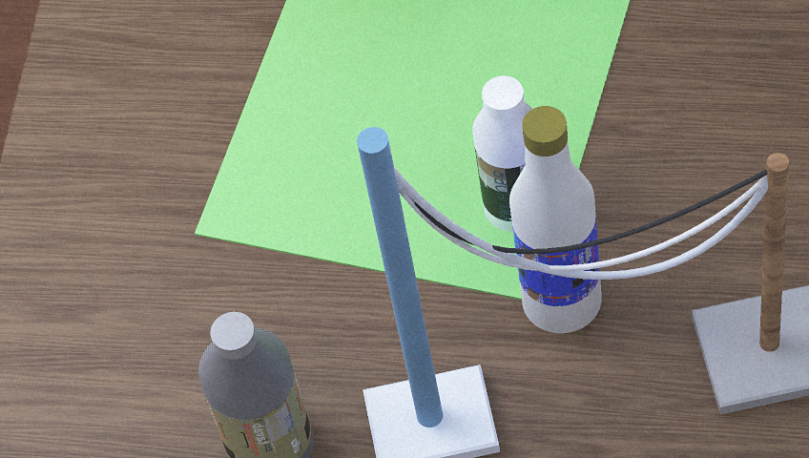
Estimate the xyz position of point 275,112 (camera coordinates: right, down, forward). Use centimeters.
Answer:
(-10.4, -9.4, 191.2)

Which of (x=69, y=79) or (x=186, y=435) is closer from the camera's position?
(x=186, y=435)

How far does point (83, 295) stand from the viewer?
184.1 centimetres

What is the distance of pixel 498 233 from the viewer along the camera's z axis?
1.828 m

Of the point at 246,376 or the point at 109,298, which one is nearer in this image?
the point at 246,376

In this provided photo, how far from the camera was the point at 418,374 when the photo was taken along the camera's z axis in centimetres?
166.3

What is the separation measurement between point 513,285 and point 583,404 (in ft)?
0.374

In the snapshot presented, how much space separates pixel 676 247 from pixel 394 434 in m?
0.265

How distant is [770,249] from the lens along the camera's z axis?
1616mm

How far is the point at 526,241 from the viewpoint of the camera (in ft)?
5.514

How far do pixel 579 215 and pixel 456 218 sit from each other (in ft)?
0.658

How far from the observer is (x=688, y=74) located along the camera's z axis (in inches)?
74.46

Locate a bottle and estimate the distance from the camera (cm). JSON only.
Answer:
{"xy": [254, 391], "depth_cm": 163.3}

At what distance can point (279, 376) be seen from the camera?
164.1 centimetres

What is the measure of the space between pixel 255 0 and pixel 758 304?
510 mm

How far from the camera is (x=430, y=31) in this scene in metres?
1.939

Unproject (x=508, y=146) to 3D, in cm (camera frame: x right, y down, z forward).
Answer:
(7.6, -6.0, 173.5)

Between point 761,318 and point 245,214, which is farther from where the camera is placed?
point 245,214
